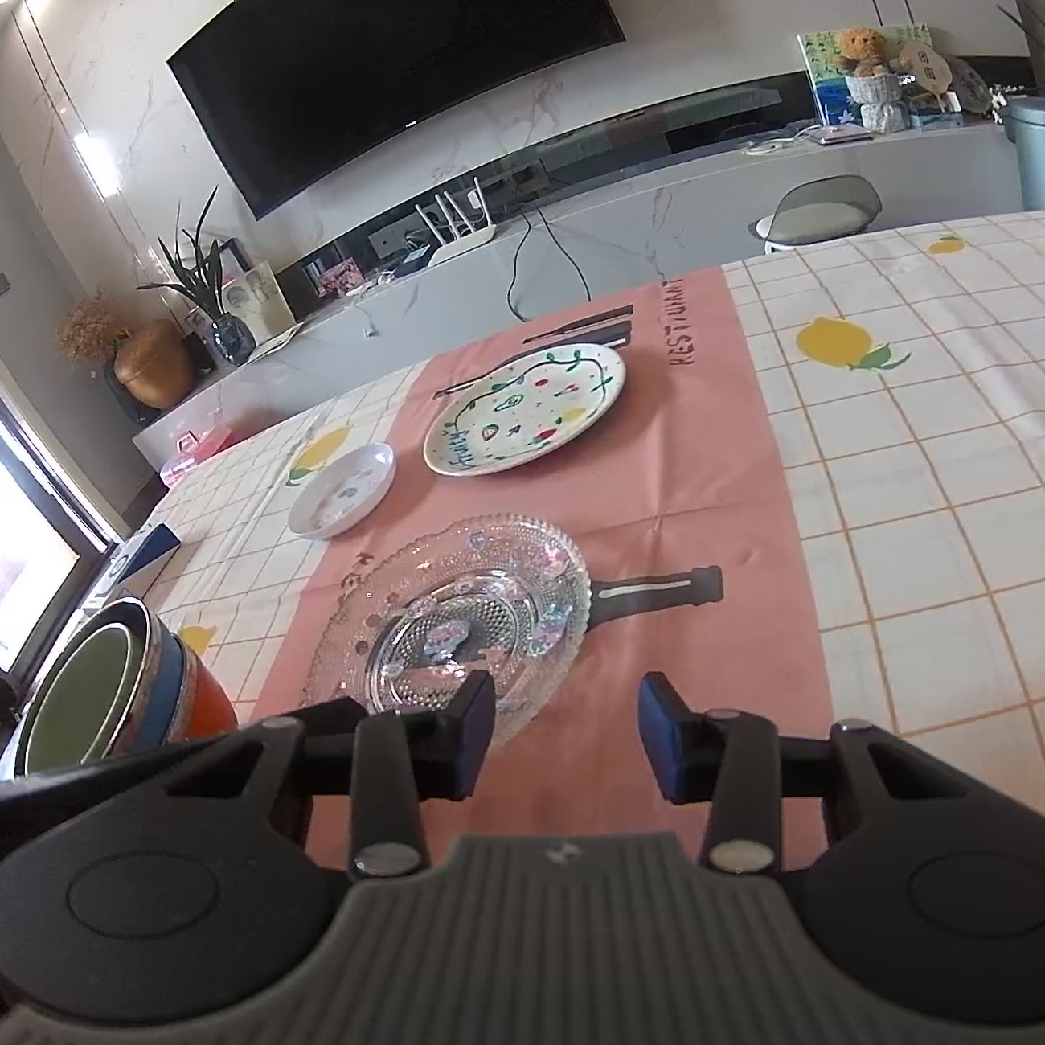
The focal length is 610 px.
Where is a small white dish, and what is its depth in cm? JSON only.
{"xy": [342, 491], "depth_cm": 43.9}
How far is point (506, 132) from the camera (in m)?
1.379
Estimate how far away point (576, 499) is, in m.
0.319
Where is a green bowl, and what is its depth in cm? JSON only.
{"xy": [83, 705], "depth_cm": 22.0}
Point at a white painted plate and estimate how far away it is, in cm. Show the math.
Pixel: (534, 404)
Endpoints: (425, 459), (622, 360)
Size in pixels = √((622 − 425)² + (459 − 360)²) = 220 px
Actual size ≈ 14.7 cm
Depth = focal length × actual size ÷ size in pixels = 610 × 14.7 ÷ 220 = 40.8 cm
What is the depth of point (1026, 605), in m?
0.173
